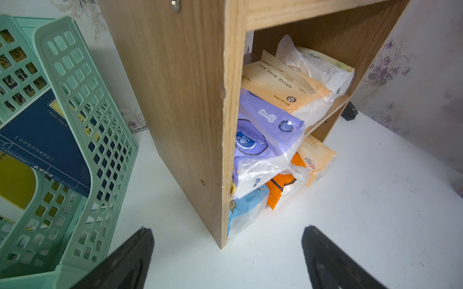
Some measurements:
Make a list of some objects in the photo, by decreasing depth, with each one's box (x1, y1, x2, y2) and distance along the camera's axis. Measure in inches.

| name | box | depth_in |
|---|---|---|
| black plastic object | [341, 101, 358, 121] | 21.1 |
| orange plastic package | [297, 135, 336, 187] | 13.7 |
| green plastic basket | [0, 17, 138, 289] | 12.0 |
| wooden shelf | [305, 95, 350, 135] | 11.7 |
| orange plastic package | [266, 153, 310, 210] | 10.9 |
| white plastic package | [227, 185, 269, 238] | 10.4 |
| white plastic package | [275, 35, 354, 102] | 9.5 |
| purple plastic package | [232, 89, 304, 198] | 6.2 |

